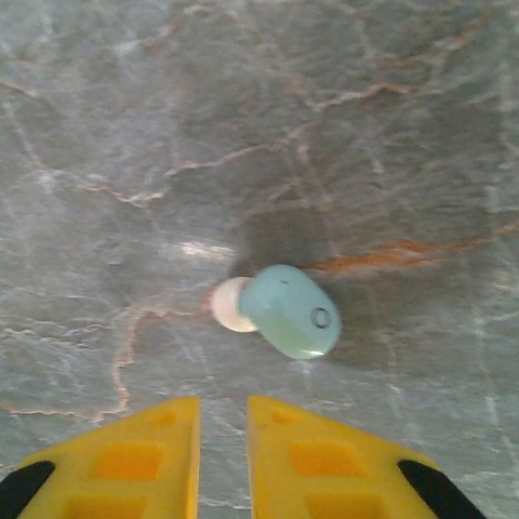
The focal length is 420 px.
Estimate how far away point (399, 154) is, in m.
0.075
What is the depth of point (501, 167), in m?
0.071
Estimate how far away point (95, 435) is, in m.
0.072
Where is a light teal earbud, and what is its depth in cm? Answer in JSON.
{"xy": [279, 303], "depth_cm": 8.4}
